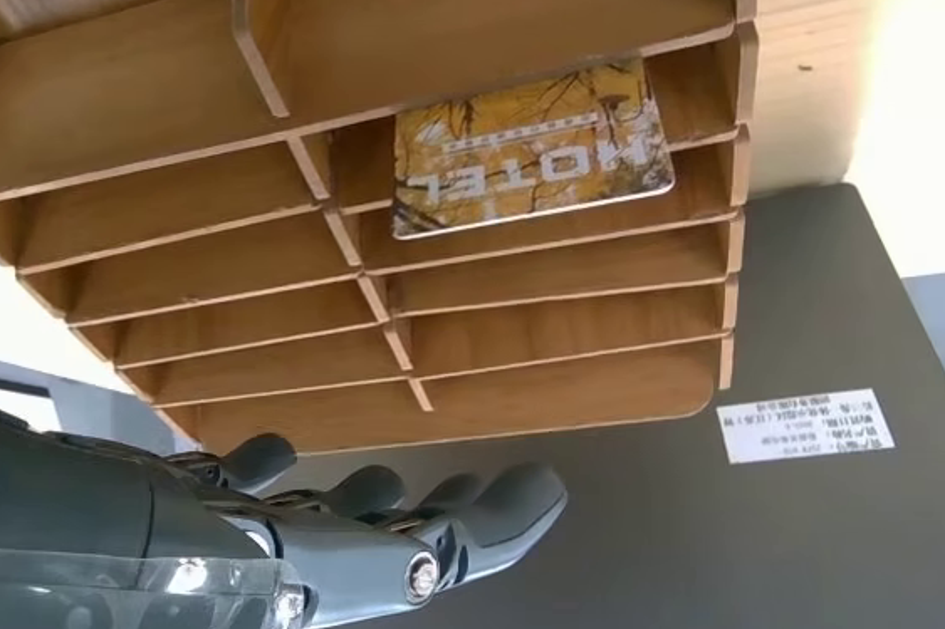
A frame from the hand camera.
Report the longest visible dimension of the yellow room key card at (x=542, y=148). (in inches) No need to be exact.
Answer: 2
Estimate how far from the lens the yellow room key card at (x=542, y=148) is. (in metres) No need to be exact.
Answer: 0.14
